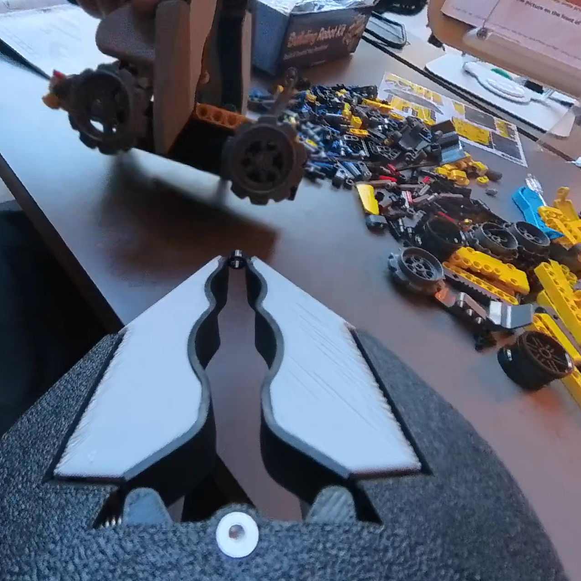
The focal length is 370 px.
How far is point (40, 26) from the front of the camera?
317mm

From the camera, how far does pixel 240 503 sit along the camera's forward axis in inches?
5.91

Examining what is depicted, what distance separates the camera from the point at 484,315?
25.2 centimetres

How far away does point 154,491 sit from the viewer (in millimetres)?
62

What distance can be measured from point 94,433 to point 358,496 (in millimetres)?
49

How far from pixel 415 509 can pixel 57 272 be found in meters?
0.307

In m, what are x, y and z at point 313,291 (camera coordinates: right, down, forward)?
(0.012, 0.002, 0.233)

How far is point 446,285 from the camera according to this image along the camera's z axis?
27.6 cm

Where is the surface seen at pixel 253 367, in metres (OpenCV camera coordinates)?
(-0.020, 0.040, 0.185)

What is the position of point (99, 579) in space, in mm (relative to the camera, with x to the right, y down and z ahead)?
(-24, 37, 43)

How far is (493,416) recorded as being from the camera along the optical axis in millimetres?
217

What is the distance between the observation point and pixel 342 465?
0.066 meters

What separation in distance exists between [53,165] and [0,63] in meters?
0.143

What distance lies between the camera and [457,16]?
497 mm

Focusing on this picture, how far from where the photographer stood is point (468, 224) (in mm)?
334
